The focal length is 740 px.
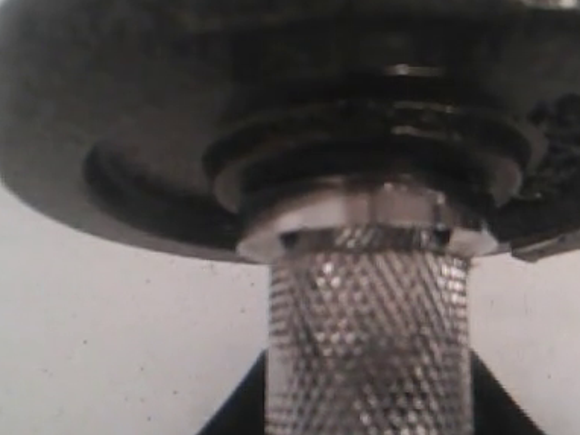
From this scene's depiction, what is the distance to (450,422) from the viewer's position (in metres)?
0.084

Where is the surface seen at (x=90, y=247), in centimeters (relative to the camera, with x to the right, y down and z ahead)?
(-4.9, 0.7, 19.2)

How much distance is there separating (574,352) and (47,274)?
132mm

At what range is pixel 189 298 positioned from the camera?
0.603ft

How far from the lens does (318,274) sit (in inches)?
3.30

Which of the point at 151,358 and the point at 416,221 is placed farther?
the point at 151,358

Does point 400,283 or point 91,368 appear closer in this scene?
point 400,283

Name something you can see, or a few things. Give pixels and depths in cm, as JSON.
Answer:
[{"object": "chrome collar", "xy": [368, 218], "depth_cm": 8.1}, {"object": "knurled bar", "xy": [368, 388], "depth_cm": 8.1}]

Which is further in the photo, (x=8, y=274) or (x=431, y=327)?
(x=8, y=274)

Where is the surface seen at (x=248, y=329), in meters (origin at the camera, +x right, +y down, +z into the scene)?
(-0.010, 0.026, 0.179)

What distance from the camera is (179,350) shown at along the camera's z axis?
180mm

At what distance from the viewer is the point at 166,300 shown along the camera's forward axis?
0.185 meters

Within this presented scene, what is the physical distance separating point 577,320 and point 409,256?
0.125 metres

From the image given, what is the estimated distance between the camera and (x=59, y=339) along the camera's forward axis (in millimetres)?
182

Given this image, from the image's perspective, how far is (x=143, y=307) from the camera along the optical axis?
0.606 feet

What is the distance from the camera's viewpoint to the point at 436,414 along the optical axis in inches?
3.25

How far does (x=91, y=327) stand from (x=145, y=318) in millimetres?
12
